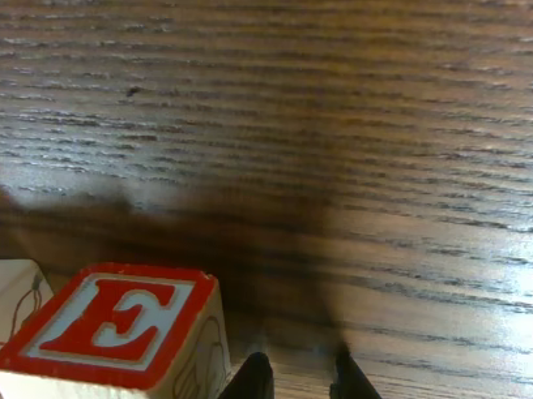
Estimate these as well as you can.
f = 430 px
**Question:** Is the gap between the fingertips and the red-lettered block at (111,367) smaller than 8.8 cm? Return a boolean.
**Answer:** true

